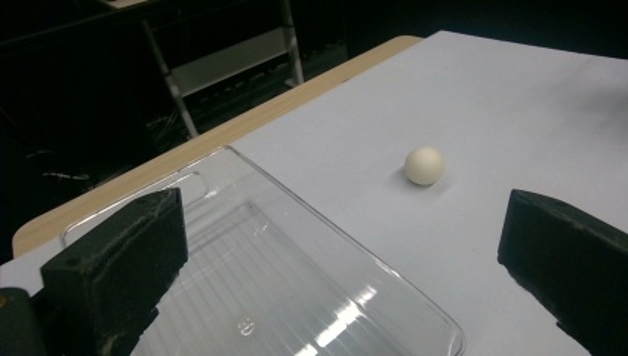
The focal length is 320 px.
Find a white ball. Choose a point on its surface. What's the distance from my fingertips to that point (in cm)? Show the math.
Where the fingertips would meet: pixel (341, 199), depth ≈ 11.4 cm
White ball: pixel (424, 166), depth ≈ 32.3 cm
Ahead = object depth - fingertip depth = 32.3 - 11.4 = 20.9 cm
Right of the fingertips ≈ 10.1 cm
Down from the fingertips ≈ -1.9 cm
Straight-line distance = √(ahead² + right² + down²) = √(20.9² + 10.1² + (-1.9)²) = 23.3 cm
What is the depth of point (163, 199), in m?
0.077
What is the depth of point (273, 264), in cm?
29.8
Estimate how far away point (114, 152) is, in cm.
139.4
